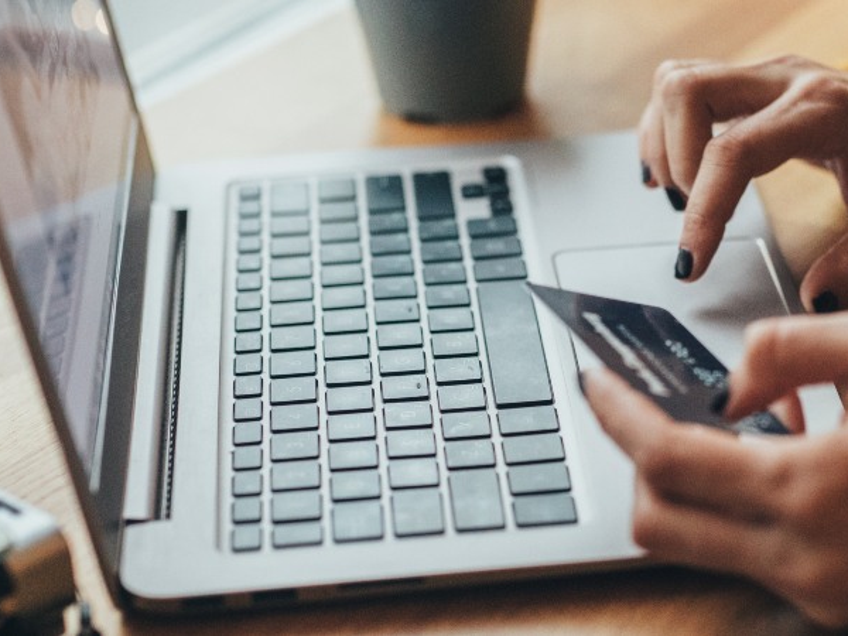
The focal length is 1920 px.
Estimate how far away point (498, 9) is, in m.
1.72
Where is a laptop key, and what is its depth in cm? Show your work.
Position in the image: (513, 345)
Edges: (498, 281), (527, 403)
Span in the image = sqrt((527 - 498)^2 + (403 - 281)^2) = 125 px
Real span ≈ 8.8 cm
Distance from the camera = focal length * real span / span in the image = 1920 * 8.8 / 125 = 135.2 cm
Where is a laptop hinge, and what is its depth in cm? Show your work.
Position in the image: (164, 368)
Edges: (144, 517), (167, 208)
Span in the image = sqrt((167 - 144)^2 + (517 - 208)^2) = 310 px
Real span ≈ 21.0 cm
Distance from the camera = focal length * real span / span in the image = 1920 * 21.0 / 310 = 130.1 cm
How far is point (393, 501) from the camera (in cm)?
118.8
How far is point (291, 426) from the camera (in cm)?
126.1
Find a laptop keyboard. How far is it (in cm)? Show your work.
Position in the image: (385, 365)
Edges: (362, 178), (409, 536)
Span in the image = sqrt((409 - 362)^2 + (536 - 178)^2) = 361 px
Real span ≈ 24.8 cm
Distance from the camera = focal length * real span / span in the image = 1920 * 24.8 / 361 = 131.9 cm
